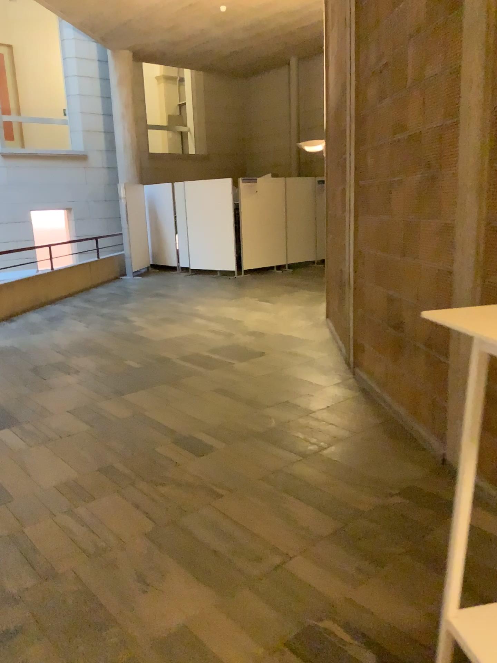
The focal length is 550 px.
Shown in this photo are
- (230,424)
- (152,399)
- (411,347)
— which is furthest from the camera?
(152,399)

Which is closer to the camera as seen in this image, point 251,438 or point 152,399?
point 251,438

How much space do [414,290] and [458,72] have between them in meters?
1.27

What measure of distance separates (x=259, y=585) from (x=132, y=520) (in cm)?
77

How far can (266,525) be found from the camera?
255cm

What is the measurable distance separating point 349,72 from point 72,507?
151 inches

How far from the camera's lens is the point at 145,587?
86.0 inches

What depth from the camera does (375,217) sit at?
406 cm

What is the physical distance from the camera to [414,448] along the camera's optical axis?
10.7ft

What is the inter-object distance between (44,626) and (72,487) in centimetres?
103

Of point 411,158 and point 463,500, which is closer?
point 463,500

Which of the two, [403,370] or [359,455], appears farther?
[403,370]

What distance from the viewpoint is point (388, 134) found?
3.64 metres

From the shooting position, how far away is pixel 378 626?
193 cm

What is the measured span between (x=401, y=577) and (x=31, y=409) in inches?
119

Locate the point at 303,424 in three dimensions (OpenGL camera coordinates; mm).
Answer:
(371, -672, -3688)

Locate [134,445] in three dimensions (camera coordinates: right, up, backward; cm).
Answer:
(-71, -76, -346)

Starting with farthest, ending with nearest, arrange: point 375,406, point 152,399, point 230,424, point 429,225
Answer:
point 152,399, point 375,406, point 230,424, point 429,225

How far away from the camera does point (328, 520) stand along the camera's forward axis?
257 cm

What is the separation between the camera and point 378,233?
13.2 ft

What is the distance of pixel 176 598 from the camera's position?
6.95ft

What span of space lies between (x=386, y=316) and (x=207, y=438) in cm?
153

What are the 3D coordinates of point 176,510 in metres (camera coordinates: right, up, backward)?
(-0.35, -0.92, -2.72)
